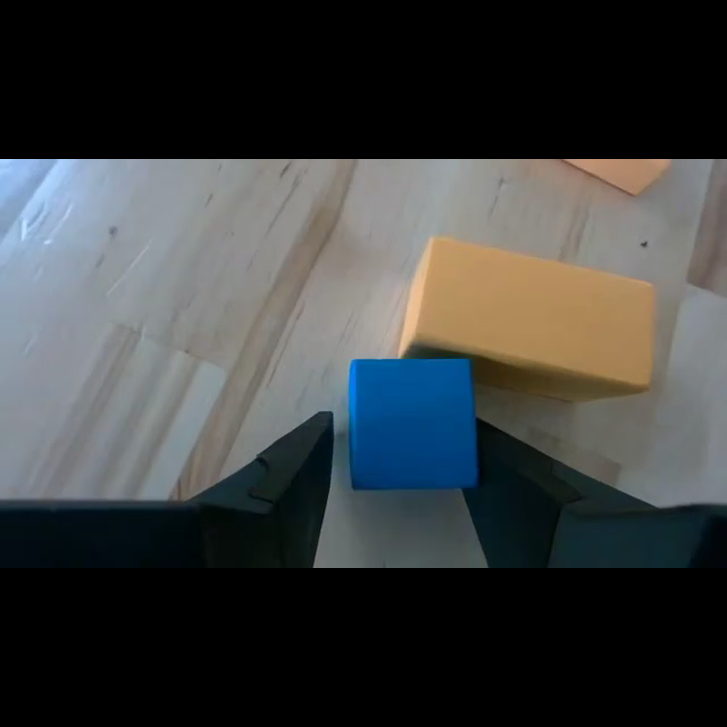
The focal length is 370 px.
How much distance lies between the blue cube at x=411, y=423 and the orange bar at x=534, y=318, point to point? 4.0 centimetres
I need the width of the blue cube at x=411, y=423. 2.9 centimetres
